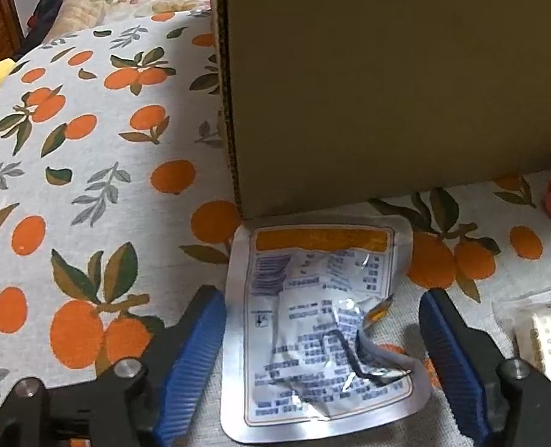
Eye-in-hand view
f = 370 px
- viewer distance to pixel [123, 87]: 20.9 cm
- pixel [325, 364] camera distance: 10.6 cm
- pixel [223, 158] vs pixel [540, 62] closest: Pixel [540, 62]
- which farther pixel [537, 291] or pixel [122, 86]: Pixel [122, 86]
- range to pixel [128, 196]: 16.0 cm
